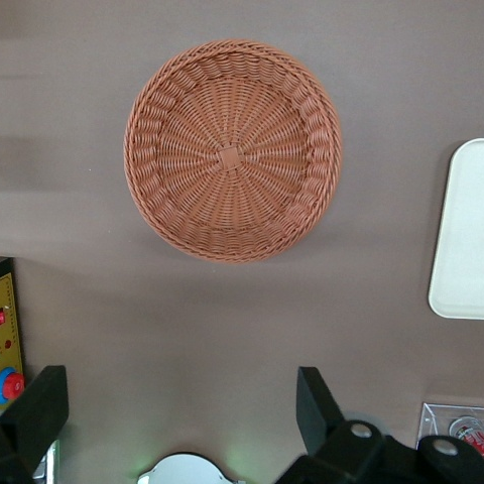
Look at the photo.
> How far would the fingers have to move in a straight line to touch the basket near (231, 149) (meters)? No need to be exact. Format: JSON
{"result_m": 0.45}
